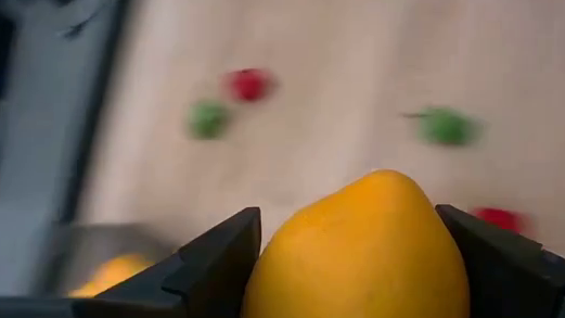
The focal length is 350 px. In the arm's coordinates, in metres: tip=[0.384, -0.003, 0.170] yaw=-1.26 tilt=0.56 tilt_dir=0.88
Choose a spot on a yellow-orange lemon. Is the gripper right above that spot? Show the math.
Yellow-orange lemon: pixel (360, 267)
Spot straight below the gripper: (346, 229)
Gap right in the picture ≈ 0.012 m
Gap up in the picture ≈ -0.005 m
Picture right, in the arm's axes = (cos(yaw), sin(yaw)) = (cos(-1.26), sin(-1.26)) = (0.306, -0.952)
Picture up, in the arm's axes = (-sin(yaw), cos(yaw)) = (0.952, 0.306)
Move = gap right * picture right + gap up * picture up = 0.012 * (0.306, -0.952) + (-0.005) * (0.952, 0.306) = (-0.001, -0.013) m
New position = tip + move = (0.384, -0.003) + (-0.001, -0.013) = (0.383, -0.016) m
Length of the move = sqrt((-0.001)^2 + (-0.013)^2) = 0.013 m
Lined up (within 0.02 m)? 0.013 < 0.02, so yes
